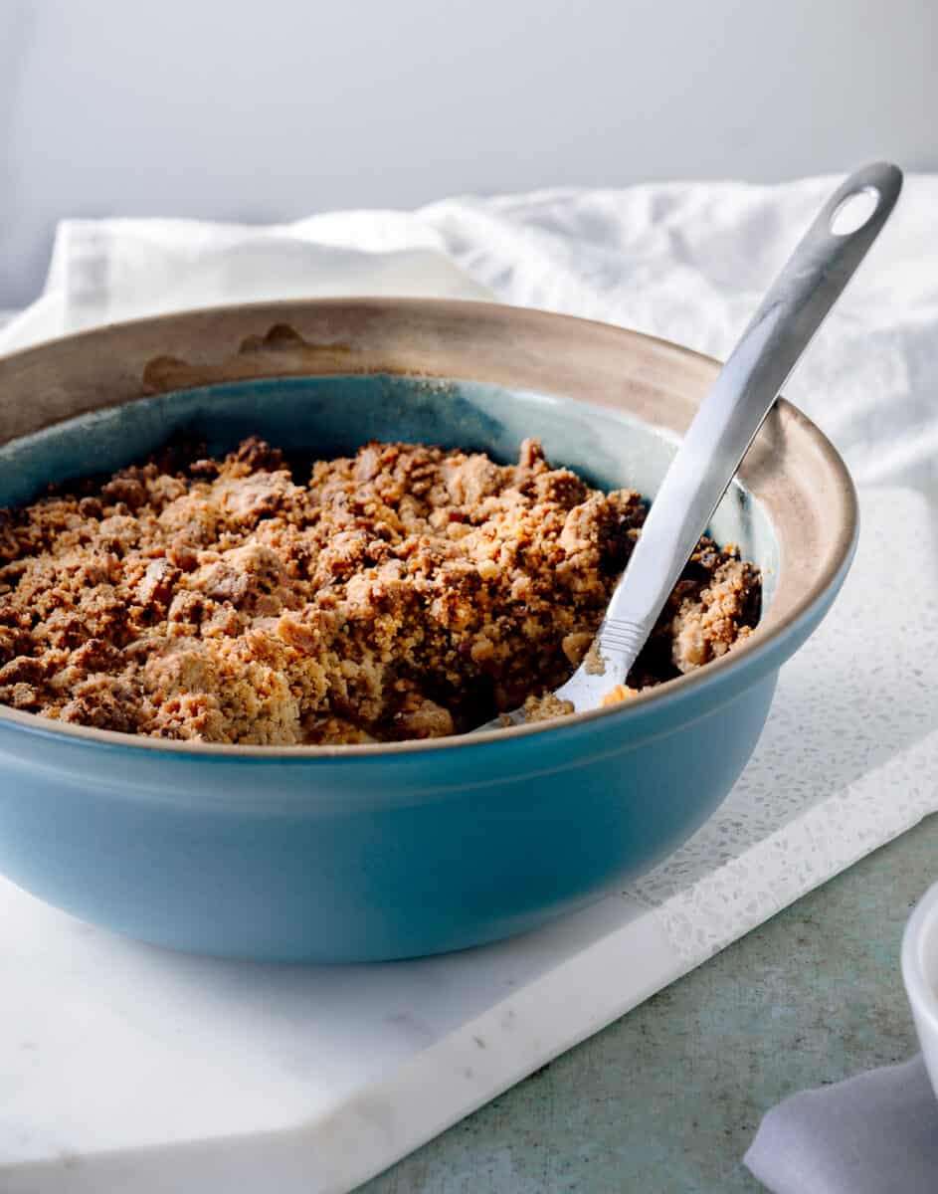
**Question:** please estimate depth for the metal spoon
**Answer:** 64.8 cm

